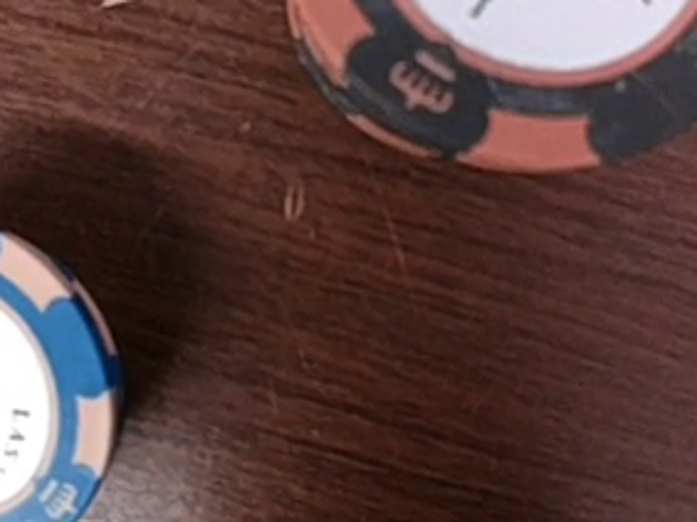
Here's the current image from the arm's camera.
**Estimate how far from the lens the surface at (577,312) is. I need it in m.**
0.101

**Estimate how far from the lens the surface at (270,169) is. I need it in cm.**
9.9

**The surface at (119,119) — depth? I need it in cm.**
9.8

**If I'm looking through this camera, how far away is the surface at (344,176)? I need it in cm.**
9.9

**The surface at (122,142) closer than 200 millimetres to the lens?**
Yes.

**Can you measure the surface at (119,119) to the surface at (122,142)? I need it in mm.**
3

